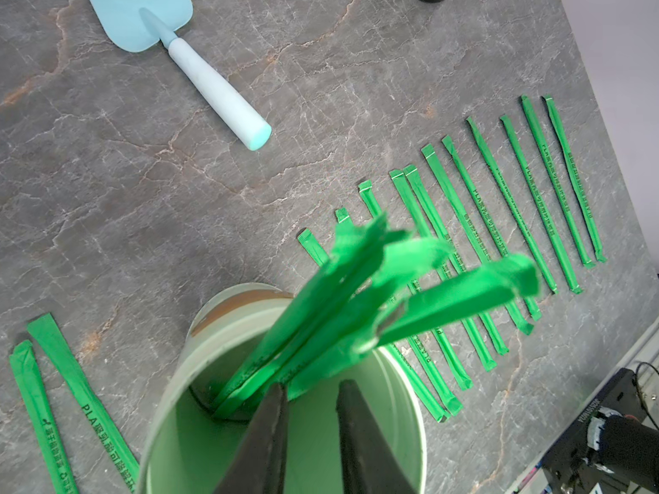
You're trying to reach the blue trowel located at (205, 82). Move left or right?
left
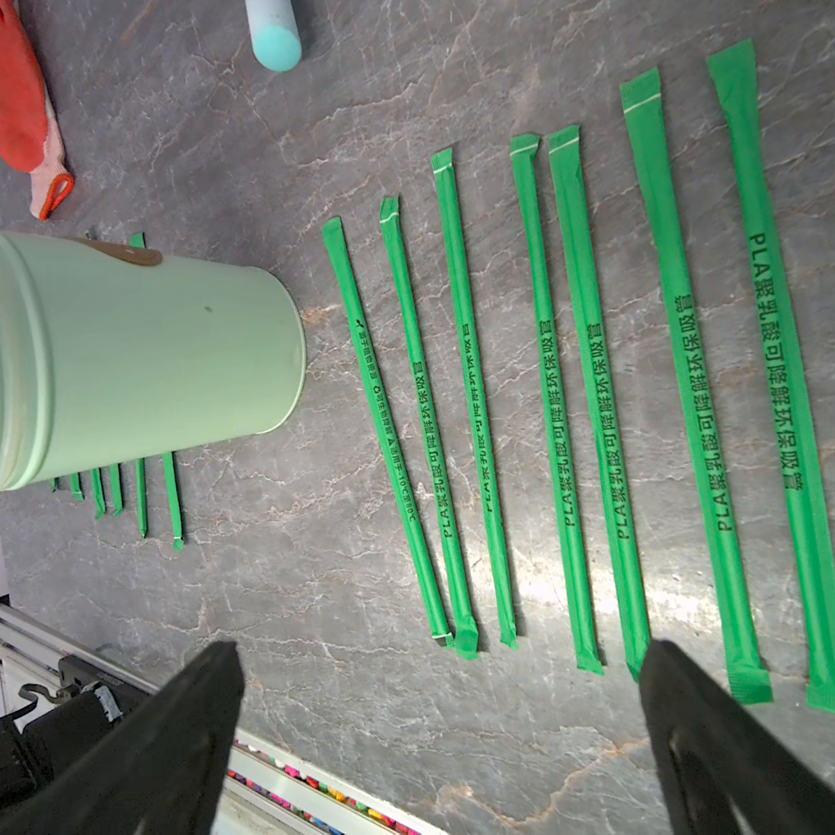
You're trying to reach the storage container located at (126, 347). Move left or right?
left
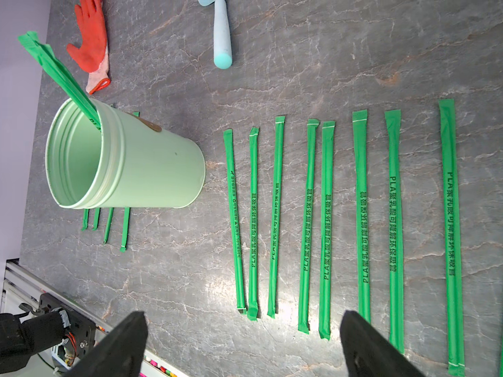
You're trying to reach the container located at (153, 169). Move left or right?
left
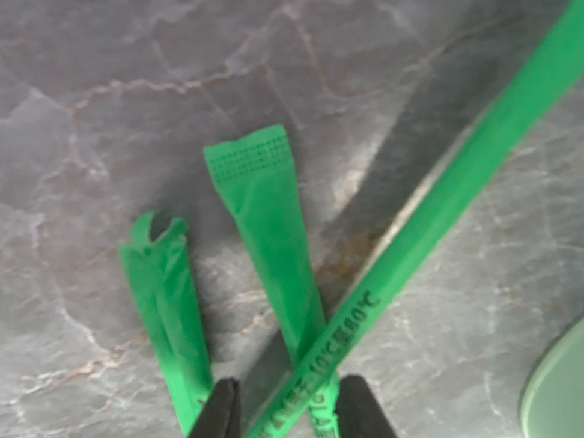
You're trying to reach the crossed straw located at (480, 165). Move left or right?
right
